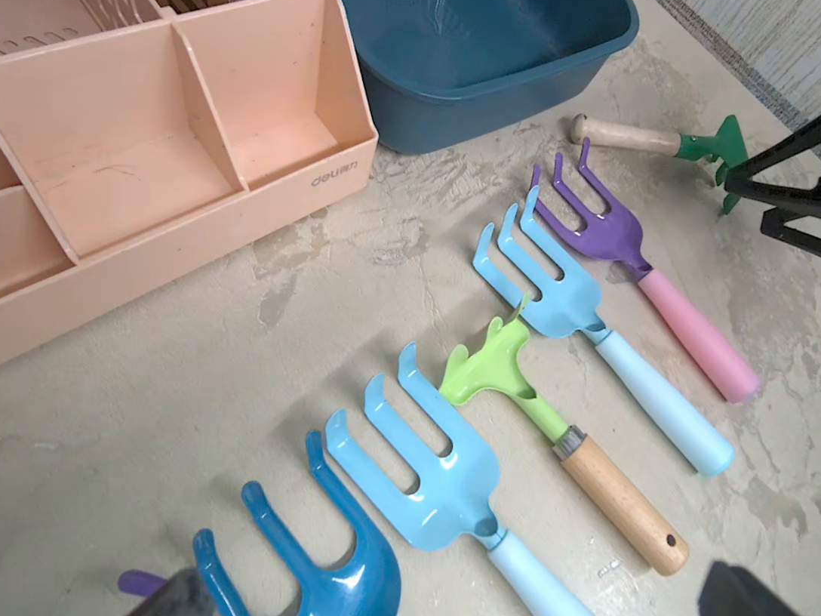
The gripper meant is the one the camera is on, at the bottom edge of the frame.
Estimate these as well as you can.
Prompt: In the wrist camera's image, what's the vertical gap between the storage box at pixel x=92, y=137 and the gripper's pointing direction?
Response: 4.7 centimetres up.

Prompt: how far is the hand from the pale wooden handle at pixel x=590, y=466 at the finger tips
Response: 20.1 centimetres.

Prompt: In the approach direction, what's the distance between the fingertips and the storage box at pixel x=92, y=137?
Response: 18.5 centimetres.

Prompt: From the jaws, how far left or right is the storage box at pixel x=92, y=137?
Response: 17.5 centimetres to the left.

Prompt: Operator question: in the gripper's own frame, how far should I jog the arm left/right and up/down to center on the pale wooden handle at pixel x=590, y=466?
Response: 7.0 centimetres to the right, 11.3 centimetres down.

